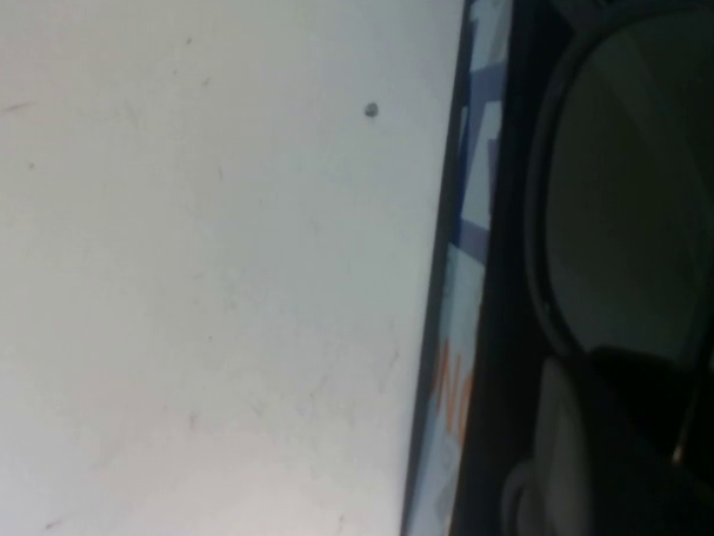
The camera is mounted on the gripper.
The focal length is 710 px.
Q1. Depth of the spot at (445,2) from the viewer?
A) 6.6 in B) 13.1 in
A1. A

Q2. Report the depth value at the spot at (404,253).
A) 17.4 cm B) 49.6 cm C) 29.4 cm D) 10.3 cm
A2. A

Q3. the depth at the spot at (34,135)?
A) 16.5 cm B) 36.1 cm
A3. A

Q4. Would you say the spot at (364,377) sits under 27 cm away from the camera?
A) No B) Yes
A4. B

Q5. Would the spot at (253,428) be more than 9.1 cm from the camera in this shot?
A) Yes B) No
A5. A

